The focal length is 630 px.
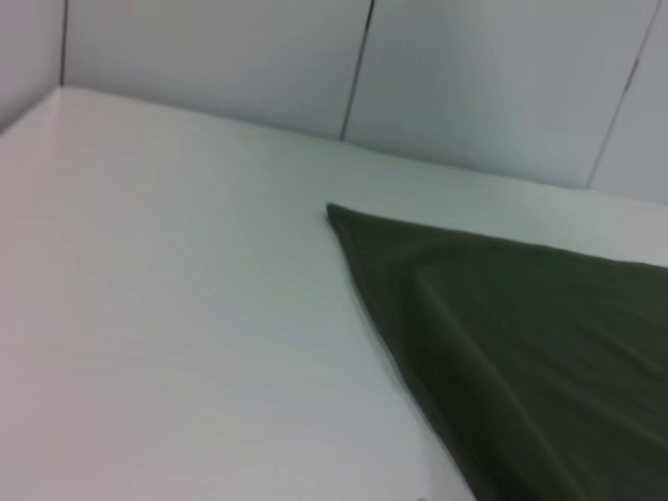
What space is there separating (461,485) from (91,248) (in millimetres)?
304

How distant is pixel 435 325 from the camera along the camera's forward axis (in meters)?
0.47

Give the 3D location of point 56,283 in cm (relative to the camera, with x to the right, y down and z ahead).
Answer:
(-17.4, 1.8, 41.2)

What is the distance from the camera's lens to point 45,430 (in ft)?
0.97

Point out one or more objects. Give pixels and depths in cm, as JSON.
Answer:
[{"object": "shirt", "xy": [522, 335], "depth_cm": 49.0}]

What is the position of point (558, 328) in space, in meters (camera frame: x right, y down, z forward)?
(0.187, 0.059, 0.516)

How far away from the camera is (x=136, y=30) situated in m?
0.83

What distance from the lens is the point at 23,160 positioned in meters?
0.59

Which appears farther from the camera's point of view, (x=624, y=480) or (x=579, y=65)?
(x=579, y=65)

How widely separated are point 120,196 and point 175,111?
321 mm

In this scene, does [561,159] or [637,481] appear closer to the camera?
[637,481]

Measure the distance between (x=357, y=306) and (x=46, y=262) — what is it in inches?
8.61

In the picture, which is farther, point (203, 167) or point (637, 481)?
point (203, 167)

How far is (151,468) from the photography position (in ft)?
0.94

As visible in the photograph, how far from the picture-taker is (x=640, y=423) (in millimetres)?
412

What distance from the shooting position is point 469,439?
1.166ft

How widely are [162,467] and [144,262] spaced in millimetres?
204

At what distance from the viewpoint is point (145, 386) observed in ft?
1.11
